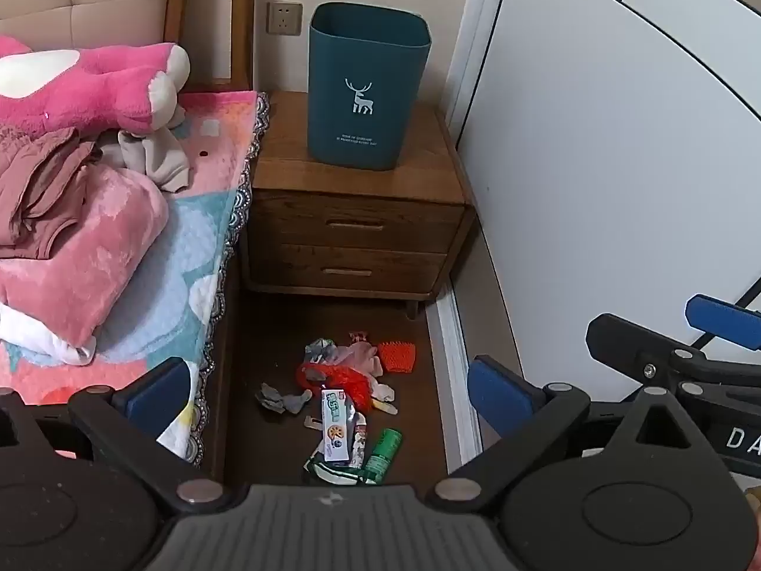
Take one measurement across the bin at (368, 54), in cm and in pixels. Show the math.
Real span ≈ 20.3 cm
Edge pixels: (308, 79), (417, 93)
Apparent span = √((417 − 308)² + (93 − 79)²) = 110 px
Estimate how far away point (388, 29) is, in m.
0.84
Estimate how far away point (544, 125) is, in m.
0.71
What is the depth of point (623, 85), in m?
0.48
